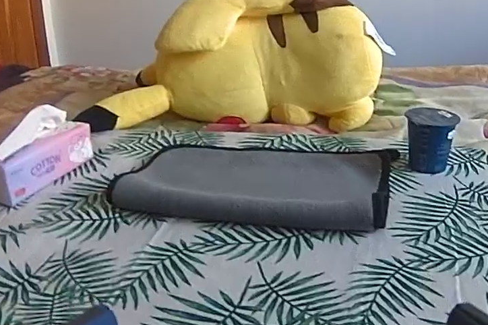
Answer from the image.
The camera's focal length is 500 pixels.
Input: Which way should the tissue box @ column 11, row 179 slide to get closer to the centre of the photo, right or left?
Output: right
Input: To stack the large yellow plush toy @ column 288, row 58 on top of the dark blue cup @ column 430, row 127, which way across the picture must the large yellow plush toy @ column 288, row 58 be moved, left or right?
Output: right
Input: Claim one: the large yellow plush toy @ column 288, row 58 sits left of the dark blue cup @ column 430, row 127. Claim two: the large yellow plush toy @ column 288, row 58 sits right of the dark blue cup @ column 430, row 127. Which claim is true, the second claim or the first claim?
Output: the first claim
Input: If someone accidentally deleted half the image and the tissue box @ column 11, row 179 vanished, which half went, right or left?
Output: left
Input: In a y-up frame laid over the photo, is the y component of the offset vector from the large yellow plush toy @ column 288, row 58 toward the dark blue cup @ column 430, row 127 positive or negative?
Output: negative
